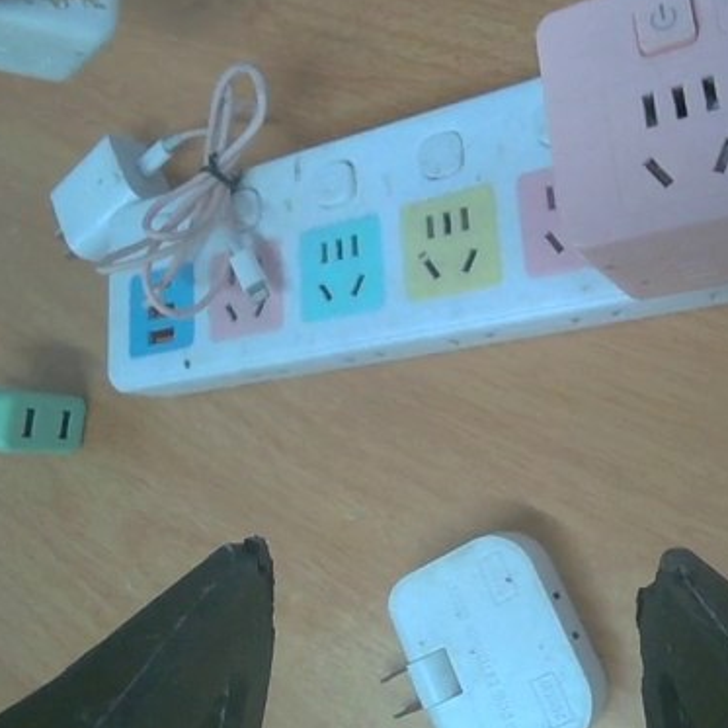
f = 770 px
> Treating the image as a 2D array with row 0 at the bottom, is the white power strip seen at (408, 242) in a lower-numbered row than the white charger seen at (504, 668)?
No.
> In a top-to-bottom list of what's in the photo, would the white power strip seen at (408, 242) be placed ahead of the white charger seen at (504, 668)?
Yes.
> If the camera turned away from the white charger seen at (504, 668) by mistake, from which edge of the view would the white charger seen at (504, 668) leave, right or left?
Right.
